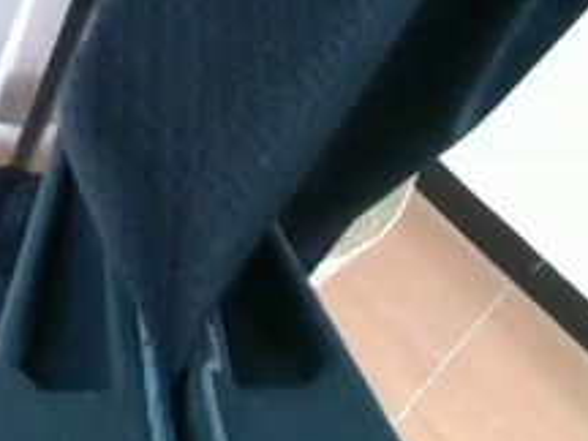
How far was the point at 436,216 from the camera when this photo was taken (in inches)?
74.24

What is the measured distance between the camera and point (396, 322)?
169.4 cm

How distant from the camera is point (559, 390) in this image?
5.811ft

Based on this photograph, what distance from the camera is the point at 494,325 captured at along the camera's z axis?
70.63 inches

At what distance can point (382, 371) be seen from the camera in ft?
5.307

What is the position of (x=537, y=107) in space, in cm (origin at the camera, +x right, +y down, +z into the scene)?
(40.4, -19.9, 165.1)

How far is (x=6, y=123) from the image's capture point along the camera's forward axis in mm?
1365

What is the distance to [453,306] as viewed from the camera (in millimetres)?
1775

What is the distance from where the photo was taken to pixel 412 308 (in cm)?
172.8

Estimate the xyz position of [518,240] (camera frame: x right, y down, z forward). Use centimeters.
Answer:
(40.3, 3.4, 180.7)

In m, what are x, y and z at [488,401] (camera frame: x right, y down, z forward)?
(0.323, 0.314, 1.689)

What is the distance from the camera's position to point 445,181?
1832mm
